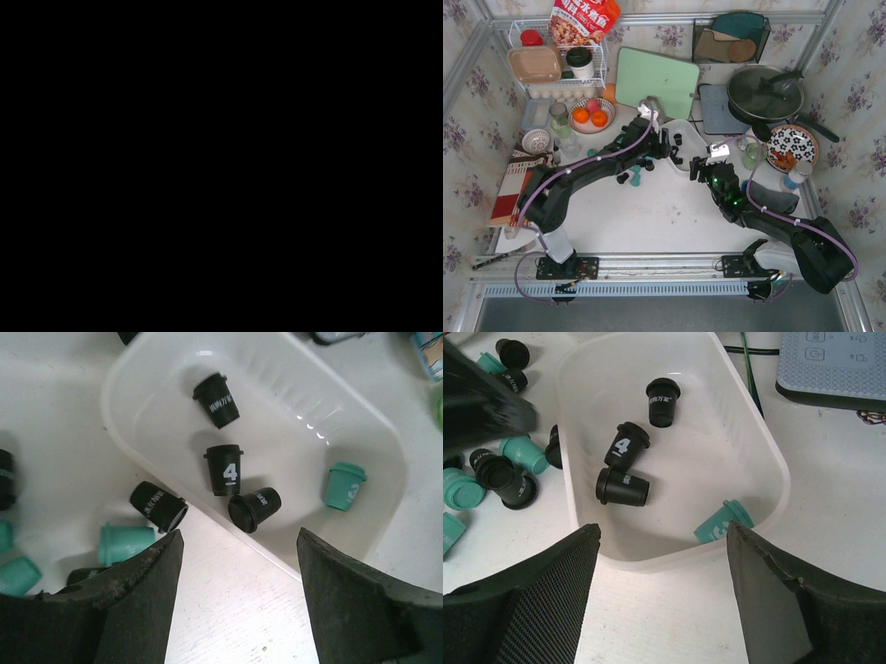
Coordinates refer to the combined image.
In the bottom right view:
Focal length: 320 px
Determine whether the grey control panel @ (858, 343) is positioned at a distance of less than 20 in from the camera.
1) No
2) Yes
2) Yes
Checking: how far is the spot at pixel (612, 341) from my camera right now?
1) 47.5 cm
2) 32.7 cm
2) 32.7 cm
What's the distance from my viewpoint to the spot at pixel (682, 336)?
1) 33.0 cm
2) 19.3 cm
1) 33.0 cm
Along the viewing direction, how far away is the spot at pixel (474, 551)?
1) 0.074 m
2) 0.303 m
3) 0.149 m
2) 0.303 m
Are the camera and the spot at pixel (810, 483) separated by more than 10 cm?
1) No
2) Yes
2) Yes
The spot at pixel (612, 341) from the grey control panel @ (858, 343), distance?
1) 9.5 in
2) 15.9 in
1) 9.5 in
